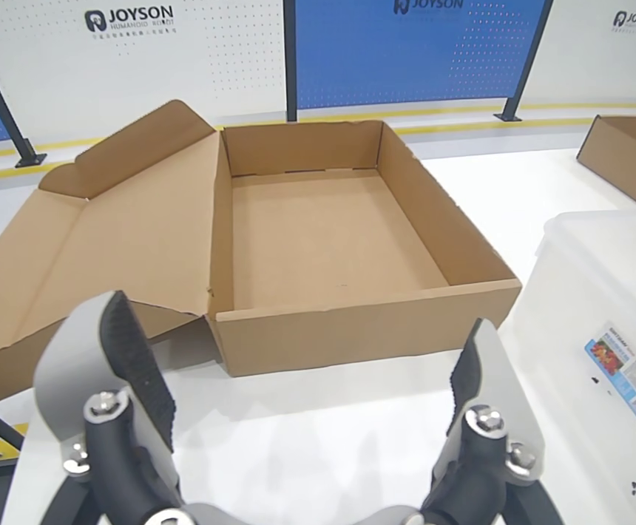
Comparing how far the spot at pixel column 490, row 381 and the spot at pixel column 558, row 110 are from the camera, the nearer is the spot at pixel column 490, row 381.
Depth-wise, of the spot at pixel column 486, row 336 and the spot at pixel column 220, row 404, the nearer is the spot at pixel column 486, row 336.
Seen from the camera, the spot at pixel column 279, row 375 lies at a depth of 271 mm.
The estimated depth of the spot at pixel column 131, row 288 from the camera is 283 mm.
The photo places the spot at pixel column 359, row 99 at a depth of 2087 mm.
